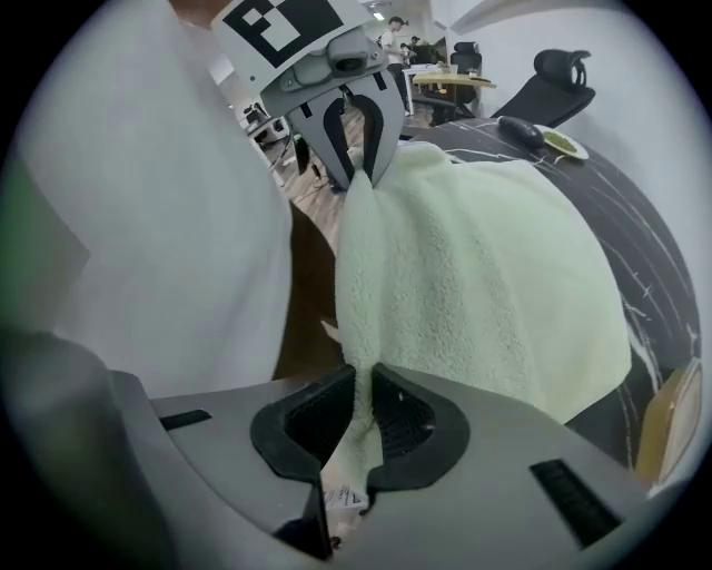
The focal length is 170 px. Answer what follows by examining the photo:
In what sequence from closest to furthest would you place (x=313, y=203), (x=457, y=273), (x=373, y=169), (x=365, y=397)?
(x=365, y=397) < (x=457, y=273) < (x=373, y=169) < (x=313, y=203)

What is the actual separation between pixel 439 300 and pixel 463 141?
0.32m

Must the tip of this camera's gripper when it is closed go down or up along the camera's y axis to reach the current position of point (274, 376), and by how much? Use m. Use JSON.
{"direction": "down", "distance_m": 0.026}

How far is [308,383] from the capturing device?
76 millimetres

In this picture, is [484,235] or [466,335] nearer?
[466,335]

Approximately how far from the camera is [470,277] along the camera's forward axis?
0.12m

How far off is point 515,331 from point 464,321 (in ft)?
0.17

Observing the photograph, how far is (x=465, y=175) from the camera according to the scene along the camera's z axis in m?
0.17

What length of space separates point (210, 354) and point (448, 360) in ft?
0.51

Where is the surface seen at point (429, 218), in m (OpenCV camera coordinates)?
(0.059, -0.055, 0.133)

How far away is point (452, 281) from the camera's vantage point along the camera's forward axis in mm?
118

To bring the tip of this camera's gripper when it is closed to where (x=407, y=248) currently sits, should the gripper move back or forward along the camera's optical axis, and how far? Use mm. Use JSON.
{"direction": "forward", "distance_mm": 27}

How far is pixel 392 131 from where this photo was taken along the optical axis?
0.12 m

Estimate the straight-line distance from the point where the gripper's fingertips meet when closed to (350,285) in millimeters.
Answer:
52

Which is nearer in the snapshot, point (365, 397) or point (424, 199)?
point (365, 397)

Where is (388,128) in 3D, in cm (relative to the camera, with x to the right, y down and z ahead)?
(2.4, -13.6, 11.6)

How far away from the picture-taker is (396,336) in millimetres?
113

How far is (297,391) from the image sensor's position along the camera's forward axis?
66 mm

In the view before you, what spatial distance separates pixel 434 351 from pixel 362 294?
65 millimetres

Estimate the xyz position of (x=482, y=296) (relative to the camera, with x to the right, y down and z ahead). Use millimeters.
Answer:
(97, 11, 118)

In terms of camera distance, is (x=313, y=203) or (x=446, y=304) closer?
(x=446, y=304)

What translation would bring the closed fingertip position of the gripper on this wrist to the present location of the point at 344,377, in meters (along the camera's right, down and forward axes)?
(-0.003, 0.002, -0.017)

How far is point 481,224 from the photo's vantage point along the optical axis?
138 mm

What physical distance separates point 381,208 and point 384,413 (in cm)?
16.0

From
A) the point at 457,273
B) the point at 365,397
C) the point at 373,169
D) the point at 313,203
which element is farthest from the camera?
the point at 313,203

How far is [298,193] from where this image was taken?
1499mm

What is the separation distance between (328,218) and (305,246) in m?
1.08
